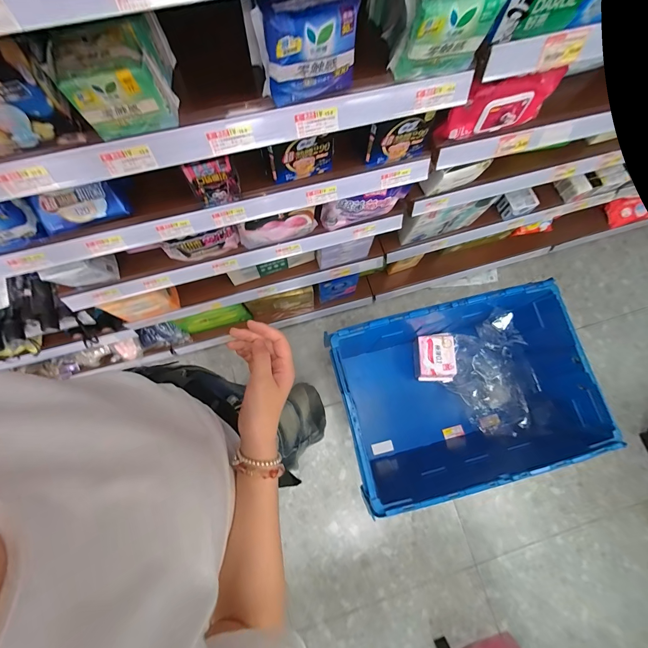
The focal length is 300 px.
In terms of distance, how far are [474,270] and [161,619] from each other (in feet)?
4.919

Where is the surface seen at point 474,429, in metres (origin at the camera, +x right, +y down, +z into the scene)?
(0.462, 0.323, 0.932)

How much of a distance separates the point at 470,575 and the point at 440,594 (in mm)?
145

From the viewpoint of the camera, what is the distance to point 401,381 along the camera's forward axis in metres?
1.002

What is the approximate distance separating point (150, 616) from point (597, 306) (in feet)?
6.414

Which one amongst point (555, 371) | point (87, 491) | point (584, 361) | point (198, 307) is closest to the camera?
point (87, 491)

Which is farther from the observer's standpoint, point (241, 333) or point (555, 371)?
point (555, 371)

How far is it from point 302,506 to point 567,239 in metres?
1.684

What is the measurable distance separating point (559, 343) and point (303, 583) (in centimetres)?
131.8

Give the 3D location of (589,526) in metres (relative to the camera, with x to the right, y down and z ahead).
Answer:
(1.108, 0.845, 1.265)

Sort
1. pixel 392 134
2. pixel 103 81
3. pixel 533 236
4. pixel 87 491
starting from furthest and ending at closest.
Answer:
pixel 533 236 → pixel 392 134 → pixel 103 81 → pixel 87 491

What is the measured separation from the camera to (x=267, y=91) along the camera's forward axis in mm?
418

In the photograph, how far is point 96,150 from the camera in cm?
40.8

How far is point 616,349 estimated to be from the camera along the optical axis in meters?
1.438

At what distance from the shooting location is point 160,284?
775mm

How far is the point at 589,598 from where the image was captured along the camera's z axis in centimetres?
119.4

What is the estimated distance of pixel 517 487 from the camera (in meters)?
1.297

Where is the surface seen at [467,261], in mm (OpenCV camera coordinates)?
(651, -286, 1377)

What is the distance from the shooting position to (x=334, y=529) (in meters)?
1.282

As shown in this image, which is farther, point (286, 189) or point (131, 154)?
point (286, 189)

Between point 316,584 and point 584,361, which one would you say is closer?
point 584,361

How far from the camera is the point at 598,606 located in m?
1.187

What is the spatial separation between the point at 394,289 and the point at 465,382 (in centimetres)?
55.8
